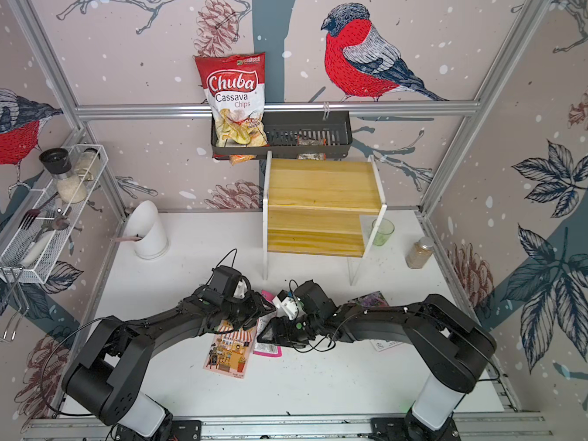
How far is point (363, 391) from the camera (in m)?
0.822
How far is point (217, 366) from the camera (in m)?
0.855
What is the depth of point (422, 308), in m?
0.534
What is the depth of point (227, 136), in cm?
88.3
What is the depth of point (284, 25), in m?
0.820
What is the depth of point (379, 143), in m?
1.104
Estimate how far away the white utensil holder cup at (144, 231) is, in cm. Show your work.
Edge pixels: (134, 204), (154, 258)
Physical span ≈ 19.1 cm
Span in pixels = √((154 − 134)² + (258 − 204)²) = 58 px
Focal length ≈ 320 px
Distance from the camera = focal length × physical span / span in pixels = 320 × 19.1 / 58 = 105.4 cm
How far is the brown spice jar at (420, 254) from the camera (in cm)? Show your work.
Edge pixels: (408, 266), (433, 241)
Physical span ≈ 11.8 cm
Span in pixels = √((433 − 408)² + (266 − 241)²) = 35 px
Distance from the camera = focal length × physical span / span in pixels = 320 × 11.8 / 35 = 107.9 cm
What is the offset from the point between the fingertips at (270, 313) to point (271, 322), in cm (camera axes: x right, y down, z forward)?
0.2, 0.5, -7.0
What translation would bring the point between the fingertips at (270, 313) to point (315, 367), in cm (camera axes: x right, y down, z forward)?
12.1, 14.2, -1.7
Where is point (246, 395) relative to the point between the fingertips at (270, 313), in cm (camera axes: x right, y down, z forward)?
-6.4, 20.2, -4.8
